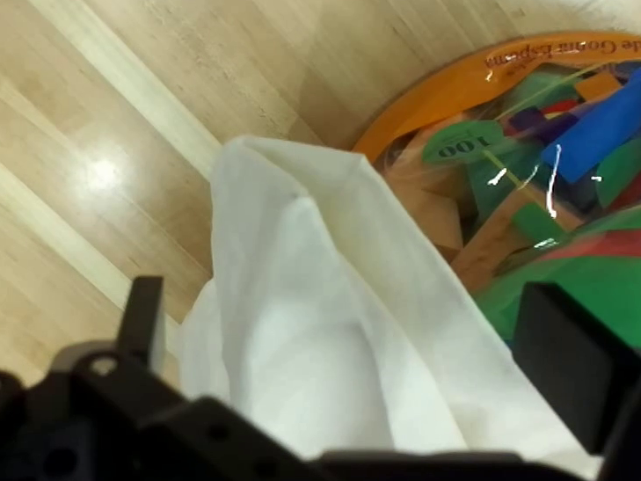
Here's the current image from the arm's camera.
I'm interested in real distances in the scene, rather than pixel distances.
the spot at (625,195) / the spot at (559,164) distance ... 3.2 cm
Euclidean distance the spot at (150,342) to the spot at (183,33) ... 31.7 cm
closer one (the spot at (183,33), the spot at (559,164)) ... The spot at (559,164)
direct distance the spot at (513,173)–the spot at (91,39) ... 26.5 cm
depth of the spot at (150,342) ... 12.1 cm
sensor-to-spot at (91,39) distance ... 39.6 cm
farther from camera (the spot at (337,230) vs the spot at (625,195)) ... The spot at (625,195)
the spot at (513,173) z-depth ... 32.5 cm
